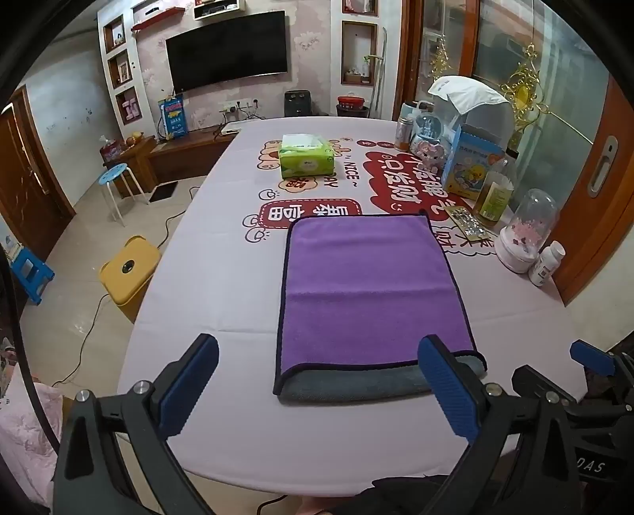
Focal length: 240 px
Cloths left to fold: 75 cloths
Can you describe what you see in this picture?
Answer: A partly folded purple cloth lies on a table with a pale printed tablecloth in a living room, with dark robot grippers in front and bottles and other items along the table's right side.
depth from camera for the yellow stool at <129, 273>
Answer: Roughly 78.7 centimetres.
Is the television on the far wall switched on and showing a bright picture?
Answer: No, the television's screen is dark.
Estimate how far the spot at <425, 442> lies from the purple towel at <369, 289> in the physical scene.
Answer: Roughly 24.6 centimetres.
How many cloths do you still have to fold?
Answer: 75 cloths
